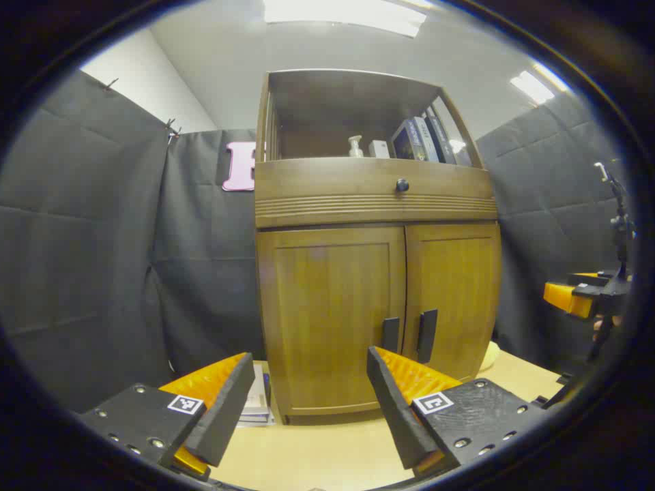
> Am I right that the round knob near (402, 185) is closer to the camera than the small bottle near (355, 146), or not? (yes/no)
yes
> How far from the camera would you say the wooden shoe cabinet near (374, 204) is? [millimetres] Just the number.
379
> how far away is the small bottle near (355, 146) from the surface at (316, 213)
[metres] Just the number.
0.433
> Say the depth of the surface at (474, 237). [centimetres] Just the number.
40.7
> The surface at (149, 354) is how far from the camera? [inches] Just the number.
19.8
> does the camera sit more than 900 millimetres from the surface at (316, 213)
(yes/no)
no
